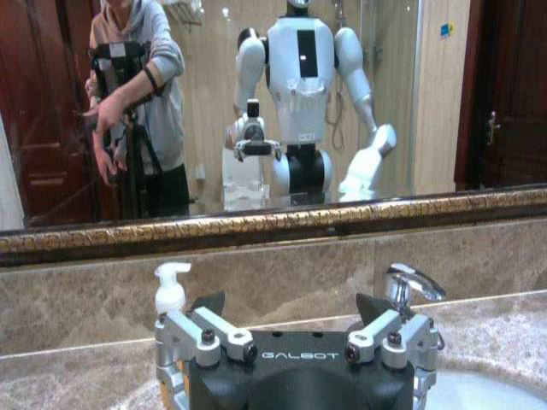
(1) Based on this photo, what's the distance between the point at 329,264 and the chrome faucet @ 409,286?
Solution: I get 14.7cm.
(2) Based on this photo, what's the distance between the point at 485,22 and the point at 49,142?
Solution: I get 249.0cm.
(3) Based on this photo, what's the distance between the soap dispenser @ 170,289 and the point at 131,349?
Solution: I get 18.3cm.
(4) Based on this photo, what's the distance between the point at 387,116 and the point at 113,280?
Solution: I get 239.4cm.
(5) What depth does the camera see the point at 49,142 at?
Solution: It's 157.1cm away.
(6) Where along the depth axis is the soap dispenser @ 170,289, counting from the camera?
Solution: Roughly 39.4cm.
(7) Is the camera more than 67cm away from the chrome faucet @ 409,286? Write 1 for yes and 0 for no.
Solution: 0
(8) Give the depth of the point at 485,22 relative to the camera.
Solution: Maybe 150.4cm.
